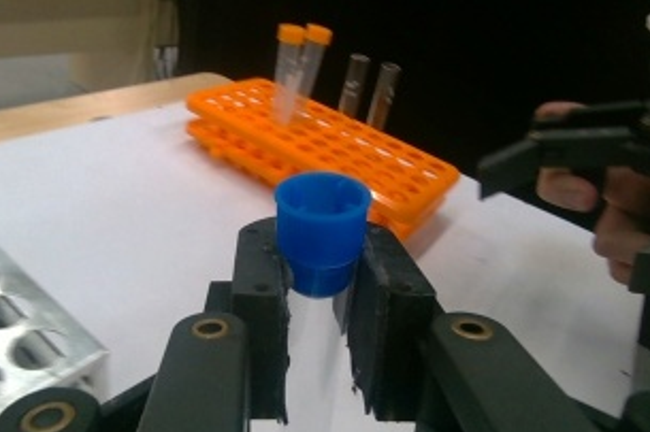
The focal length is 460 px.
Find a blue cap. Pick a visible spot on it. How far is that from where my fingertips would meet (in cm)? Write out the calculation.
Where the fingertips would meet: at (305, 259), depth ≈ 11.2 cm
Blue cap: at (322, 198), depth ≈ 9.8 cm
Forward = object depth - fingertip depth = 9.8 - 11.2 = -1.4 cm
Right of the fingertips ≈ 0.3 cm
Down from the fingertips ≈ -1.3 cm
Total distance = sqrt(forward^2 + right^2 + down^2) = sqrt((-1.4)^2 + 0.3^2 + (-1.3)^2) = 1.9 cm
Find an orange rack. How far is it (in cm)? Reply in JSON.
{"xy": [325, 141], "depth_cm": 41.3}
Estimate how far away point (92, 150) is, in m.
0.420
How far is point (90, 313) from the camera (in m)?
0.274
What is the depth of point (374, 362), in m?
0.082
